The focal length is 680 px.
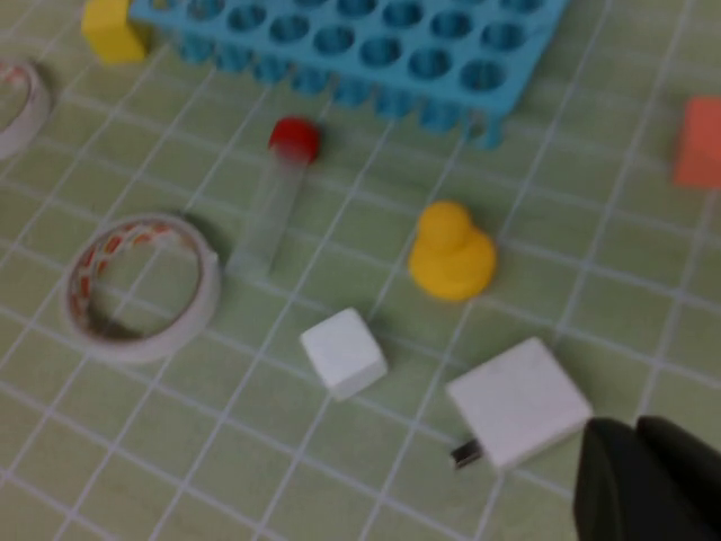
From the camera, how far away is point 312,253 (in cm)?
40.9

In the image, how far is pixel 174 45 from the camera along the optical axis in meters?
0.508

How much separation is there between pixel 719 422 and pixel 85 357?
34.0 cm

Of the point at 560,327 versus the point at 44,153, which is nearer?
the point at 560,327

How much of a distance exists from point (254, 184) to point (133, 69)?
14.9 cm

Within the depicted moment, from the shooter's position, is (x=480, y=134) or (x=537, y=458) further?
(x=480, y=134)

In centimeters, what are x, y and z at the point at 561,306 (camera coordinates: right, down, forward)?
(11.2, 1.4, 36.5)

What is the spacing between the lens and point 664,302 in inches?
14.02

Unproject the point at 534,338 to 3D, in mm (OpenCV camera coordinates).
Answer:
(88, 29, 330)

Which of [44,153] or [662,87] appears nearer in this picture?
[662,87]

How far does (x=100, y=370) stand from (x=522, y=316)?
24.1cm

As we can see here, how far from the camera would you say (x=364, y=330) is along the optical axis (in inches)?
13.75

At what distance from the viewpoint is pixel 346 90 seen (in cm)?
45.2

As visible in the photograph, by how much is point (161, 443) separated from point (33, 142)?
25.3 cm

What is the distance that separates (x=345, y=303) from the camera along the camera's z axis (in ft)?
1.277

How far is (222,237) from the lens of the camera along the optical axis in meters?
0.426

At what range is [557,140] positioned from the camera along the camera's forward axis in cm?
41.7

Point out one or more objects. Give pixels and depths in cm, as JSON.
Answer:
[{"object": "white charger plug", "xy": [518, 401], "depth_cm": 31.6}]
